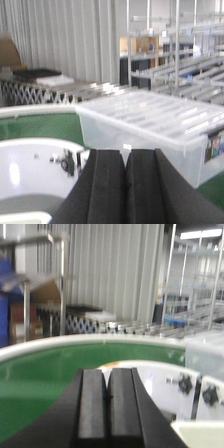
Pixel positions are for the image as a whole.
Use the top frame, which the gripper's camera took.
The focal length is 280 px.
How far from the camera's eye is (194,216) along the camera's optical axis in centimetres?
7.9

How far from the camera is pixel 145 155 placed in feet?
0.37

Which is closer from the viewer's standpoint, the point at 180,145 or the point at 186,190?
the point at 186,190

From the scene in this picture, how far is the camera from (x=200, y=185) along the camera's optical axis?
2.838 ft

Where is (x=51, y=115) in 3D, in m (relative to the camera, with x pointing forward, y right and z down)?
(1.617, -0.343, 0.020)

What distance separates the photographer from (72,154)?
2.817 feet

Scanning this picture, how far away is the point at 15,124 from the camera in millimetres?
1509

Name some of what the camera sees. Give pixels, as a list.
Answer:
- clear lidded plastic bin [159,132]

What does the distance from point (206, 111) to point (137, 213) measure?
1021 mm

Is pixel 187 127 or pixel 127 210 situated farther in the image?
pixel 187 127

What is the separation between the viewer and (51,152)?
89.5cm

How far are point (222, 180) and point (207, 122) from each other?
18.3 cm

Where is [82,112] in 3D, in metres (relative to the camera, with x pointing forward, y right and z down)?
(1.138, -0.118, 0.003)

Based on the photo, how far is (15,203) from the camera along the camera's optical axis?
0.87 metres

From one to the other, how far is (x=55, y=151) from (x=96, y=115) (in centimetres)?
23.4

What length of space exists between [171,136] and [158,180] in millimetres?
778

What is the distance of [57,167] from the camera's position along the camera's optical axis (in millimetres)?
869

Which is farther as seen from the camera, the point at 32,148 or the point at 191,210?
the point at 32,148
